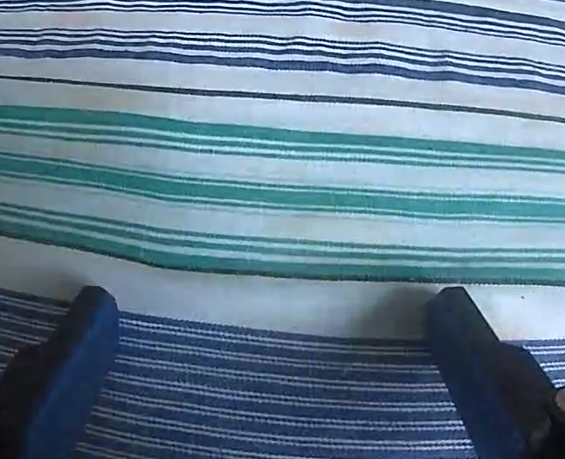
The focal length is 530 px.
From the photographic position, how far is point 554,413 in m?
0.07

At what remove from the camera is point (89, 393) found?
9.8cm

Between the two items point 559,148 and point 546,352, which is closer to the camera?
point 546,352

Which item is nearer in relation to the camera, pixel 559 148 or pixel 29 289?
pixel 29 289

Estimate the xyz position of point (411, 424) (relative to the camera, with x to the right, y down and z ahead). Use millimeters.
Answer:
(29, 46, 115)

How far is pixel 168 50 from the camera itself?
0.17m

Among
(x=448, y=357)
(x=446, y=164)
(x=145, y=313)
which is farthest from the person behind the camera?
(x=446, y=164)

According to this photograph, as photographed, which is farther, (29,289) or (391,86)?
(391,86)

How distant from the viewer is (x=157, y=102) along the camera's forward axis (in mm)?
162

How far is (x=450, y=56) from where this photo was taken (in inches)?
6.92

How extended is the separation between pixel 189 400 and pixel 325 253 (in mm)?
50

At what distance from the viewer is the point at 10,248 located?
5.29 inches

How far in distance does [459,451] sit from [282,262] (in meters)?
0.06

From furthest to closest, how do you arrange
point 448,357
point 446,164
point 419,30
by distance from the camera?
point 419,30 > point 446,164 > point 448,357

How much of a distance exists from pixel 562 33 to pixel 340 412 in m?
0.17

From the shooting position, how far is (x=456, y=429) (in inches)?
4.50

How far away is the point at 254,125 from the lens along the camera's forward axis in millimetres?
158

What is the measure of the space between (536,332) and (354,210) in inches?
2.33

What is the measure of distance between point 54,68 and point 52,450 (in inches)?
5.36

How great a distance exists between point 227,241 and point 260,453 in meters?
0.06

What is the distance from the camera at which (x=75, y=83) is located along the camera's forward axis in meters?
0.17

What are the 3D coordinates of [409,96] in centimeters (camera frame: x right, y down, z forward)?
(4.1, -4.2, 16.5)

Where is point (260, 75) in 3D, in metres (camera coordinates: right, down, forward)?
(-0.007, -0.050, 0.169)
